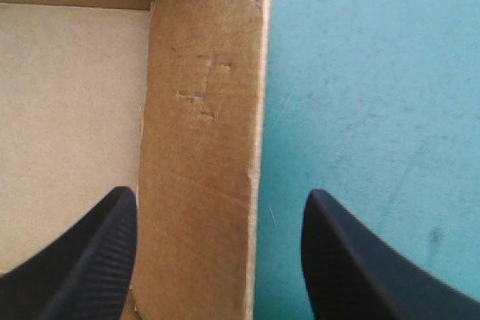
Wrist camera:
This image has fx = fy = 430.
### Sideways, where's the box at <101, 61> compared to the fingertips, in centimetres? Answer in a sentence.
The sideways correction needed to align the end effector with the box at <101, 61> is 7.1 centimetres left.

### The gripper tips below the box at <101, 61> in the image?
Yes.

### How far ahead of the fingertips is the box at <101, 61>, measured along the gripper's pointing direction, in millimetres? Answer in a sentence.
For the fingertips to be even with the box at <101, 61>, the arm must advance 154 millimetres.

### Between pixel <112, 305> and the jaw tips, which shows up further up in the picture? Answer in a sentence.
The jaw tips are further up in the picture.

